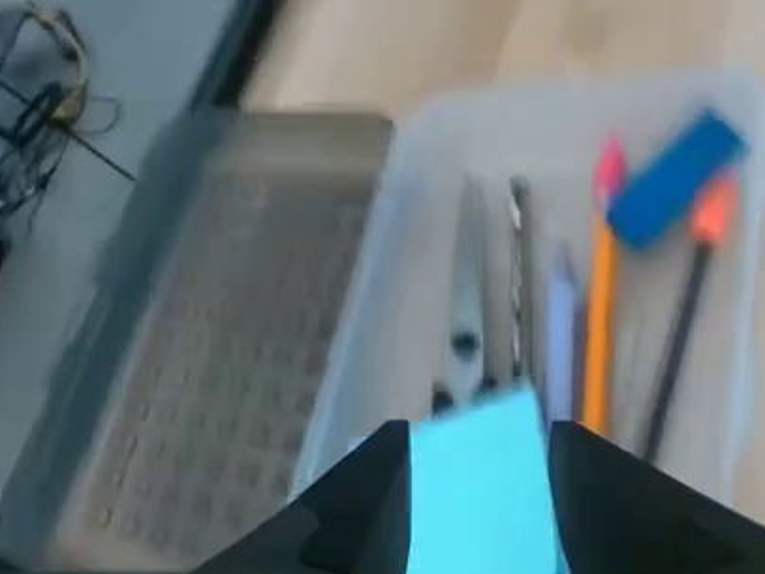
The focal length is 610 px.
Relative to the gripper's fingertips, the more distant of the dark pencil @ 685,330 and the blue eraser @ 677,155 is the blue eraser.
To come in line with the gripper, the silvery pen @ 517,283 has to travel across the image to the left.
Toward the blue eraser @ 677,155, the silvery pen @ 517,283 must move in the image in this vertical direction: up.
